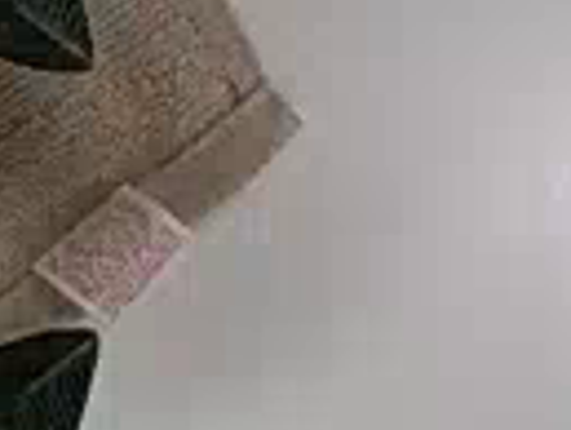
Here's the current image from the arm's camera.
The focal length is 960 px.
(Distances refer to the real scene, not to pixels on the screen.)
Q: I want to know how far the spot at x=11, y=241 is from the spot at x=365, y=379.
A: around 101 mm
Q: I want to know how far the spot at x=126, y=352 is from the spot at x=453, y=263.
A: around 93 mm
Q: I want to know how far the spot at x=294, y=254 is from the spot at x=267, y=104.
A: around 40 mm
